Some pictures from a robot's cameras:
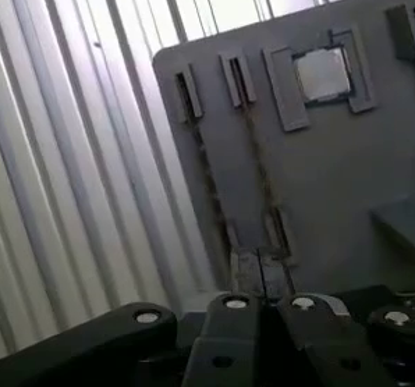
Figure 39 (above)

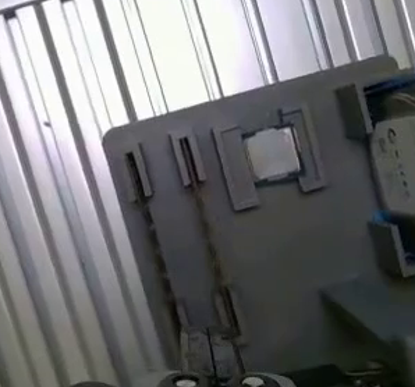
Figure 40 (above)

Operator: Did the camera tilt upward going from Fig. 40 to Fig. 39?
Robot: no
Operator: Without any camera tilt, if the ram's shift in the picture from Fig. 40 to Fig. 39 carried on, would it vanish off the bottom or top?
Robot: top
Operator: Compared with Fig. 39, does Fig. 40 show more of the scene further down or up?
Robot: up
